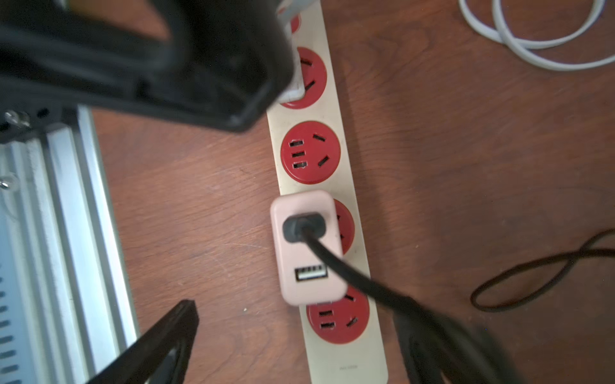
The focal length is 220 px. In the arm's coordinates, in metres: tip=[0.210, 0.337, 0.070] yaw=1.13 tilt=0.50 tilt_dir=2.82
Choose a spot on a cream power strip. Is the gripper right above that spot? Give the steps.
Cream power strip: pixel (306, 128)
Going straight down, the gripper lands at: (304, 265)
Gap right in the image ≈ 0.003 m
Gap up in the image ≈ 0.085 m
Image right, in the arm's axes = (cos(yaw), sin(yaw)) = (cos(1.13), sin(1.13)) = (0.427, 0.904)
Image up, in the arm's axes = (-sin(yaw), cos(yaw)) = (-0.904, 0.427)
Move = gap right × image right + gap up × image up = 0.003 × (0.427, 0.904) + 0.085 × (-0.904, 0.427) = (-0.076, 0.039) m
Goal = tip + move = (0.210, 0.337) + (-0.076, 0.039) = (0.134, 0.376) m
Length of the move = √((-0.076)² + 0.039²) = 0.085 m
Lined up (within 0.02 m)? 0.085 ≥ 0.02, so no
